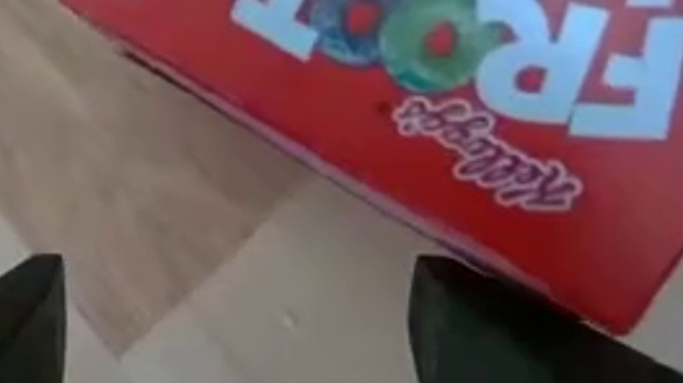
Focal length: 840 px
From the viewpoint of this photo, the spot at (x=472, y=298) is 3.7 inches away.
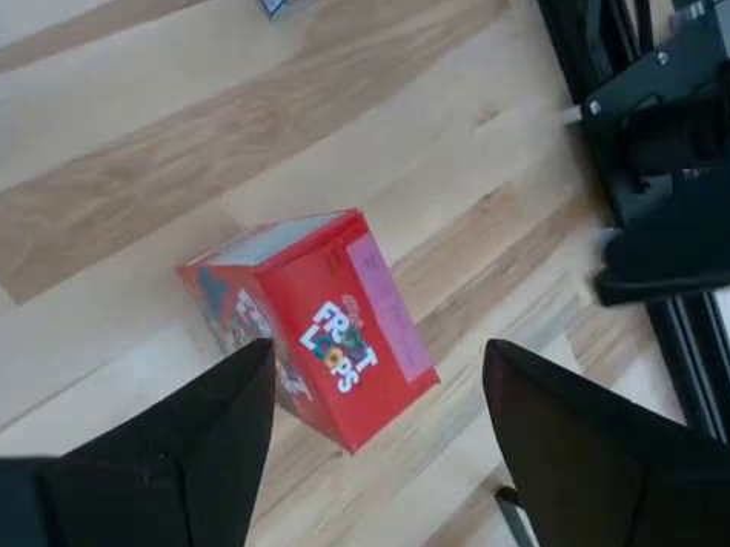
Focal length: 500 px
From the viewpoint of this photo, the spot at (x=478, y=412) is 14.3 inches away.
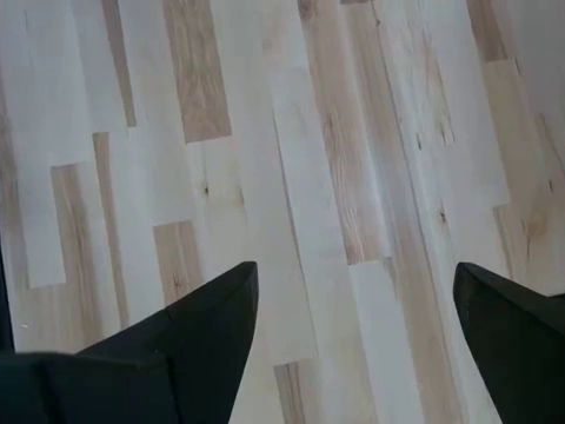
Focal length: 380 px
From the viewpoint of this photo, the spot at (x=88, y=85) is 15.5 inches away.
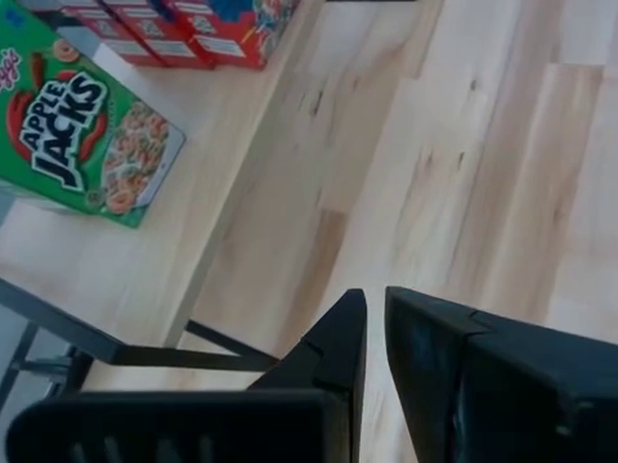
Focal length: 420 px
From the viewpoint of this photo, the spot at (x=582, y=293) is 11.4 inches away.
